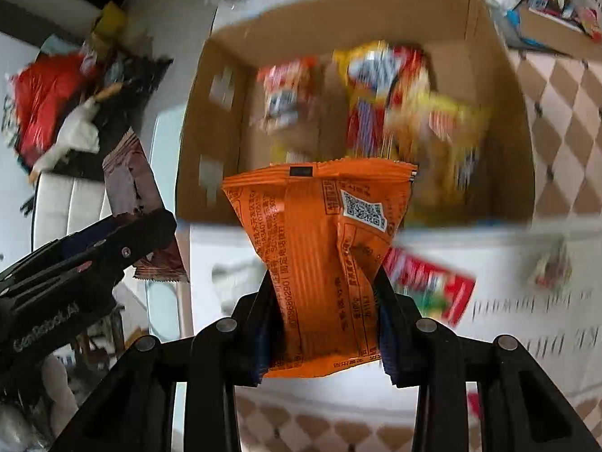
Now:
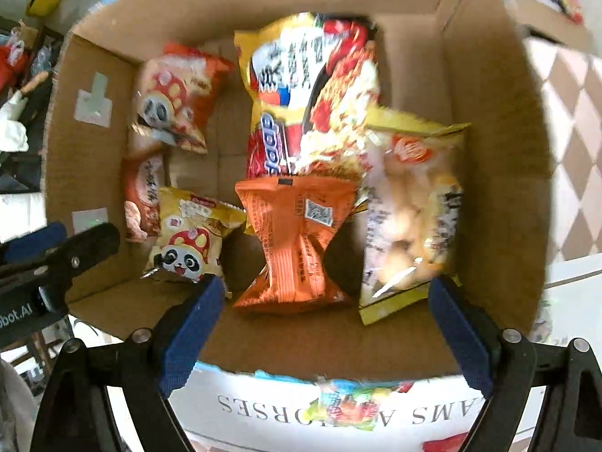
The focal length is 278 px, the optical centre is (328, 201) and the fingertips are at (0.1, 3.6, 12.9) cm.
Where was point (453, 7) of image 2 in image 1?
[472, 37]
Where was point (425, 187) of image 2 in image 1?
[450, 145]
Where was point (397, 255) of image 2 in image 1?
[432, 188]
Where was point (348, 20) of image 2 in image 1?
[408, 45]
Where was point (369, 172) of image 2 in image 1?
[422, 134]
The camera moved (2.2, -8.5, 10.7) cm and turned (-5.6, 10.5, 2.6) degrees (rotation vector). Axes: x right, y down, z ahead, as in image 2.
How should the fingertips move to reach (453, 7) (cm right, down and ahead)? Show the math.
Same point in image 1: (472, 37)
Lens distortion: too large to triangulate
Depth: about 16.3 cm
Right of the camera: about 9.9 cm
Down from the camera: about -15.3 cm
Offset = (right, down, depth) - fingertips = (9.9, -15.3, 16.3) - (0.1, 3.6, 12.9) = (9.8, -18.9, 3.4) cm
If I closed now, would that point be between the fingertips? no
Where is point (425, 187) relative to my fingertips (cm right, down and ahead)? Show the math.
Same point in image 1: (450, 145)
Lens distortion: too large to triangulate
Depth: about 16.5 cm
Right of the camera: about 6.0 cm
Down from the camera: about -0.9 cm
Offset = (right, down, depth) - fingertips = (6.0, -0.9, 16.5) - (0.1, 3.6, 12.9) = (5.9, -4.5, 3.6) cm
If I closed now, would that point be between the fingertips? no
